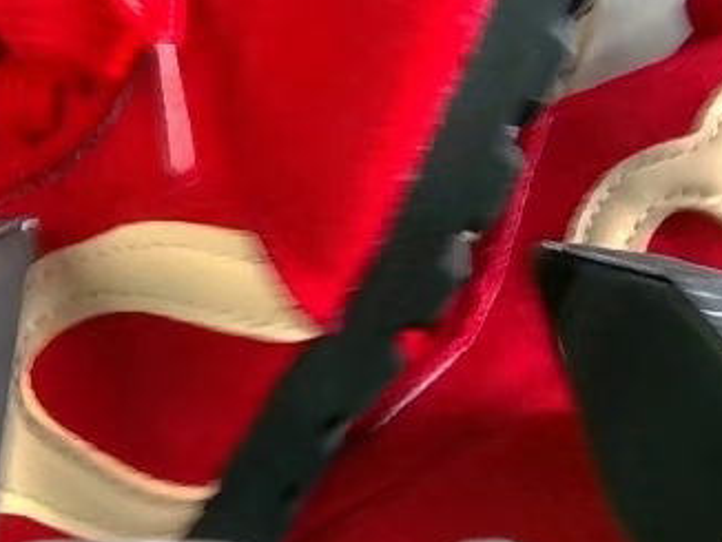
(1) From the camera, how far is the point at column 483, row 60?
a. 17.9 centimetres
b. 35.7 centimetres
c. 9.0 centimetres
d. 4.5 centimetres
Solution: c
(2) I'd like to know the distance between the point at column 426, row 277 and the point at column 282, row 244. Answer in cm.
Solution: 1.6 centimetres.
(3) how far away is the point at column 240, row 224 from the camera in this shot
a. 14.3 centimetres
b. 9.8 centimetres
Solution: b
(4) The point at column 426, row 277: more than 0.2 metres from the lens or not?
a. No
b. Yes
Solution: a
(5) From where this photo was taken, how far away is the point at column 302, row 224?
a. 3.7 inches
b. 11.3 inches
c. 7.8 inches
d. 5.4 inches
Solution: a
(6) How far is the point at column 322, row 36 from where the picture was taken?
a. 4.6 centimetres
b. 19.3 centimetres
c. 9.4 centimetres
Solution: c
